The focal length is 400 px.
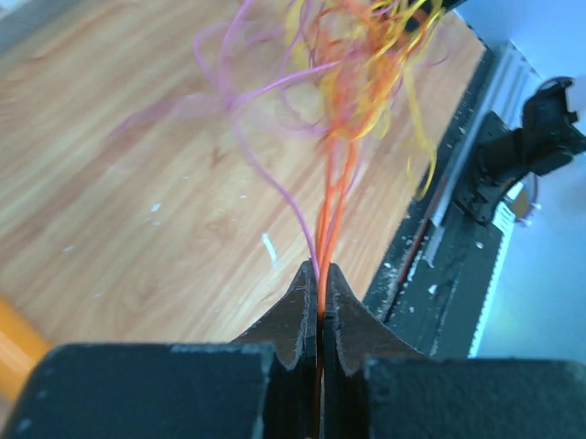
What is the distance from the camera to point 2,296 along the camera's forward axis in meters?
0.260

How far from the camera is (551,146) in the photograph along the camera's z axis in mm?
446

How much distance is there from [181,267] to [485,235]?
397 millimetres

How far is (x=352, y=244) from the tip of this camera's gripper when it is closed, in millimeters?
278

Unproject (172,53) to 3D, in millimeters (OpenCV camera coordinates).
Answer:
(-113, -157, 385)

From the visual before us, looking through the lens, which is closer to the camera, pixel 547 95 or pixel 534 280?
pixel 547 95

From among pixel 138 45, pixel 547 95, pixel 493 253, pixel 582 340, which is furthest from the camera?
pixel 582 340

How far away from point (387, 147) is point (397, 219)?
0.093 metres

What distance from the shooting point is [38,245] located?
0.295m

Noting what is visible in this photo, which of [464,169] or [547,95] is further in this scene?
[464,169]

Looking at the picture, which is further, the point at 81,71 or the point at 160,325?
the point at 81,71

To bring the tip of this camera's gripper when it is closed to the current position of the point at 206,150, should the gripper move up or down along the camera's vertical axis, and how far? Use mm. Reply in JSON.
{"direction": "up", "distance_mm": 83}

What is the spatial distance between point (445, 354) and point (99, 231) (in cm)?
36.8

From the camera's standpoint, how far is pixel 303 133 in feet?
1.412

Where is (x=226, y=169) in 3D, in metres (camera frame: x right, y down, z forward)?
(-0.061, -0.047, 0.377)

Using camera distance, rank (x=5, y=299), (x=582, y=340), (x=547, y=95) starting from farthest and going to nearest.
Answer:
(x=582, y=340) > (x=547, y=95) > (x=5, y=299)

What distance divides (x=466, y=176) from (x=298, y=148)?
0.844ft

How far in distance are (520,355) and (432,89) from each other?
384 mm

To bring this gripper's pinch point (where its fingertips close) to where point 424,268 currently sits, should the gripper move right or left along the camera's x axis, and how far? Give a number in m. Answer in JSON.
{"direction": "right", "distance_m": 0.145}

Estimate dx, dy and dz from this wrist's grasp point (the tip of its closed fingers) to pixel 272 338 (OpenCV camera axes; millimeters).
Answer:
(-14, 5, -71)

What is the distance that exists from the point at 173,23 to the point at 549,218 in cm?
60.0

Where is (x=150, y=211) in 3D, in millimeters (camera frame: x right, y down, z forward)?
(-117, -6, 337)

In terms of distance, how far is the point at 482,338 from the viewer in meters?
0.463

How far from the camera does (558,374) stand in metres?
0.031

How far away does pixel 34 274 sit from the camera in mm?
289

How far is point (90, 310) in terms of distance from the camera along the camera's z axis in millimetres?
298

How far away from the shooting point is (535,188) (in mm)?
600
